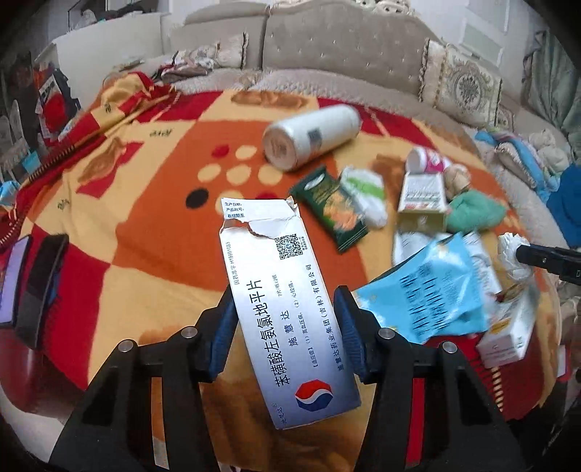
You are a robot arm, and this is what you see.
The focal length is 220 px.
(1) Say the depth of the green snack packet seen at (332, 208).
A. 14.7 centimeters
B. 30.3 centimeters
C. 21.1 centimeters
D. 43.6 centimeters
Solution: C
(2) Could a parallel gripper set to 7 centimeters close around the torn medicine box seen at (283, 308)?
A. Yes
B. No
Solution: A
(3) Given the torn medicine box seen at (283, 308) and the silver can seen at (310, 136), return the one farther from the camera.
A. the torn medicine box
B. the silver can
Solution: B
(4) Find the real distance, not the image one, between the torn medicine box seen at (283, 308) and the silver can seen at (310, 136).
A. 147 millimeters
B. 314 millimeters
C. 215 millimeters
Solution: C
